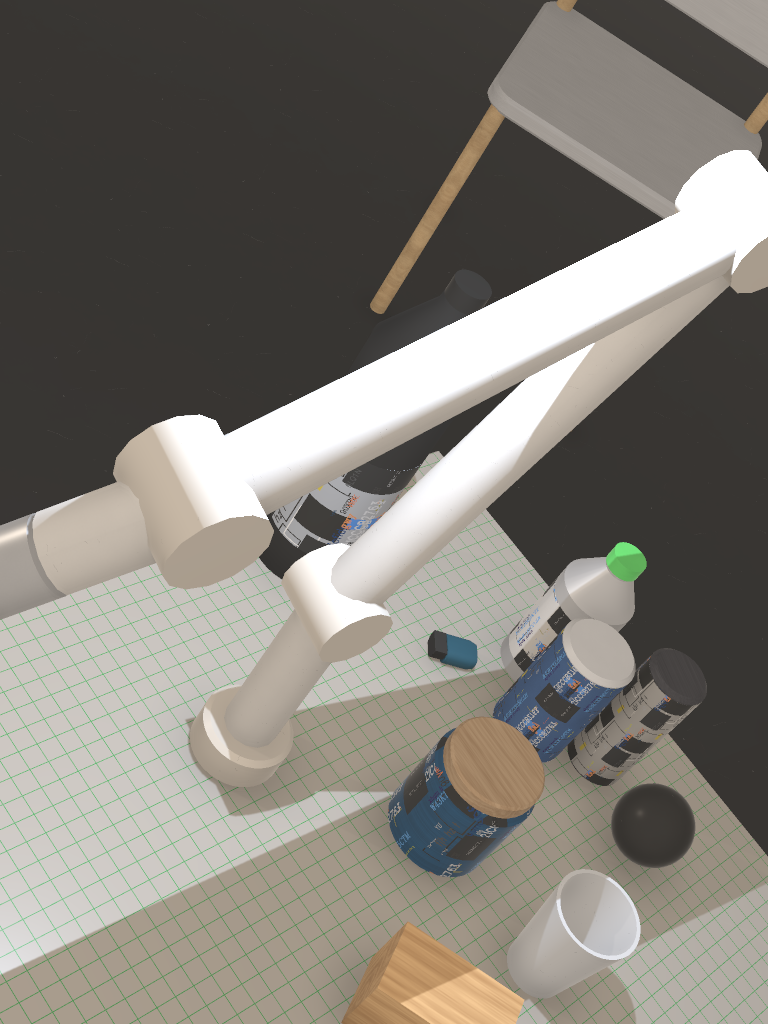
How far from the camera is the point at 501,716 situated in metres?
1.257

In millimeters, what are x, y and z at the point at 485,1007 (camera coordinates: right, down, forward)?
(68, 330, 1025)

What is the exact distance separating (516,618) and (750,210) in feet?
1.964

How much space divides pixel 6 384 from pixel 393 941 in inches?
50.63

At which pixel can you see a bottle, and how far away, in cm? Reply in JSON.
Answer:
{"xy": [576, 599], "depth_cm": 124.5}

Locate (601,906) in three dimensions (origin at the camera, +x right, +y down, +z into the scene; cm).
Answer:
(15.7, 28.5, 111.2)

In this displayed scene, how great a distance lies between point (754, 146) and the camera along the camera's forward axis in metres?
2.585

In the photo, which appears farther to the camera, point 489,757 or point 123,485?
point 489,757

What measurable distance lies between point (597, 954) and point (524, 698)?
237mm

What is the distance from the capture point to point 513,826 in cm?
110.2

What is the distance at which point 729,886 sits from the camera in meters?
1.274

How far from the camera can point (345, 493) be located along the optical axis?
3.911 feet

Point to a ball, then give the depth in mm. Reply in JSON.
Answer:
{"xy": [653, 825], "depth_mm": 1200}

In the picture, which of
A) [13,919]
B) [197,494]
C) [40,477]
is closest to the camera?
[197,494]

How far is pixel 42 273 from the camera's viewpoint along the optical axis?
2.296 m

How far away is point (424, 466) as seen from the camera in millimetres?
1441

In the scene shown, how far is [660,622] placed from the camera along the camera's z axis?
95.38 inches

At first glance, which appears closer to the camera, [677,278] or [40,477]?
[677,278]

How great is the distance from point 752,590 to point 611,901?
155.3cm
